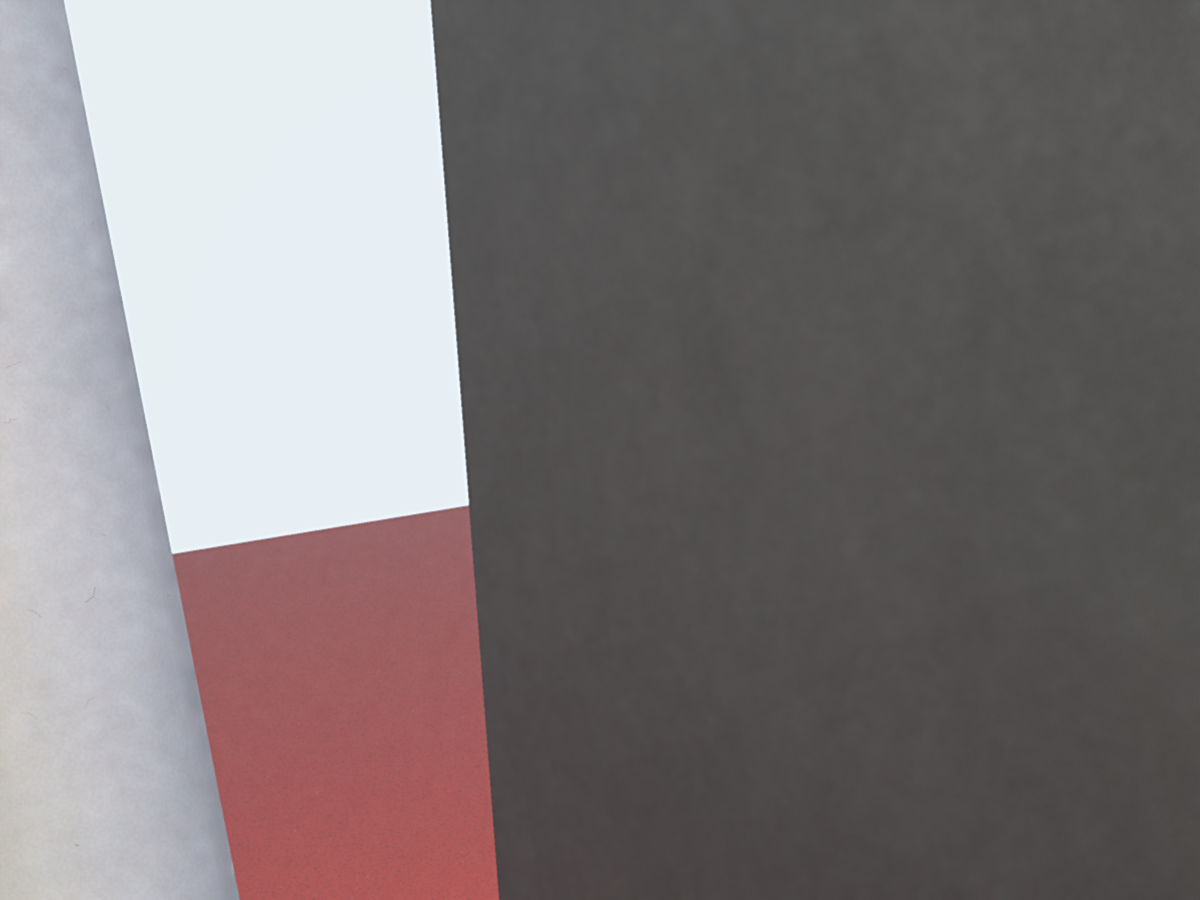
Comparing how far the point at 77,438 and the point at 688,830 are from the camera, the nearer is the point at 77,438.
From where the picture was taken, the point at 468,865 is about 2.812 m away.
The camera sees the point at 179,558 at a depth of 5.047 m.
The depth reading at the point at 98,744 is 0.357 m.
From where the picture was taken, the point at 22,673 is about 0.352 m away.
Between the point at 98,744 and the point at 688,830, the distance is 0.468 m.
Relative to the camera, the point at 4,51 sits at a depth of 0.348 m.
